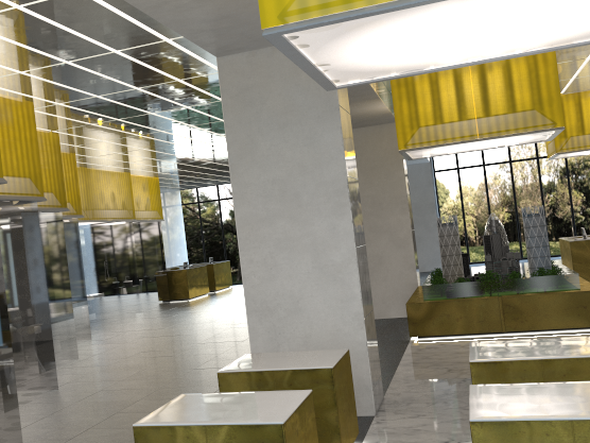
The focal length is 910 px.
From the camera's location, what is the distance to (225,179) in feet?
164

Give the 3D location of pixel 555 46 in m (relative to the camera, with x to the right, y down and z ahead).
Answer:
(2.33, -1.65, 9.92)

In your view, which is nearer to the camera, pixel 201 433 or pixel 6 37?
pixel 201 433

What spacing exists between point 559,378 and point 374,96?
11.6m

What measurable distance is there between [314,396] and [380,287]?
55.3 feet

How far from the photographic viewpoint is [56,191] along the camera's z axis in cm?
2247

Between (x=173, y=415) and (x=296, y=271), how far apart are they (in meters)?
5.79

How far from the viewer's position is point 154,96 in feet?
64.5

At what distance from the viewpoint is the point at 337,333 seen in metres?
13.6

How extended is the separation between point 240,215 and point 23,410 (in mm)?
5490

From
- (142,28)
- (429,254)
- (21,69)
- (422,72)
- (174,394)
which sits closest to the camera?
(422,72)

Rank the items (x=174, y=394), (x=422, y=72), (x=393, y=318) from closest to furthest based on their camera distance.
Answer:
(x=422, y=72) → (x=174, y=394) → (x=393, y=318)

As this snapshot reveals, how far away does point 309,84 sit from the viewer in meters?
13.7

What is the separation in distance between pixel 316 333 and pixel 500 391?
5.39 meters

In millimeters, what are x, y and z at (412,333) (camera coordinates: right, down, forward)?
(2416, 2461, 21680)

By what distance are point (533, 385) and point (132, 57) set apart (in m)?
9.33

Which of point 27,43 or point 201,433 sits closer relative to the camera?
point 201,433

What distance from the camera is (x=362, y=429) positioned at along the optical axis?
12.7 meters

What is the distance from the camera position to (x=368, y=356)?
44.6 ft

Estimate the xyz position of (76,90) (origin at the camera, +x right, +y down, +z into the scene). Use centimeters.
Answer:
(-412, -260, 1757)

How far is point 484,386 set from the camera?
8779 mm

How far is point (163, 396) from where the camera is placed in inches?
638
